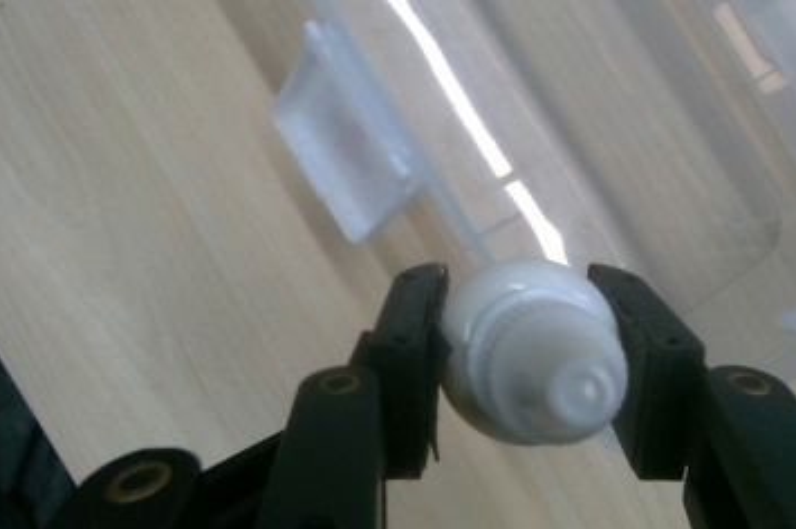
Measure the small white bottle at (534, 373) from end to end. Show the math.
True size: about 3.2 cm
Edges: (534, 258), (534, 444)
Apparent size = 444 - 258 = 186 px
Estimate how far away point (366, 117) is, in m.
0.161
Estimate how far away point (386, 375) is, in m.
0.075
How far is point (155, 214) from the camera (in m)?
0.245
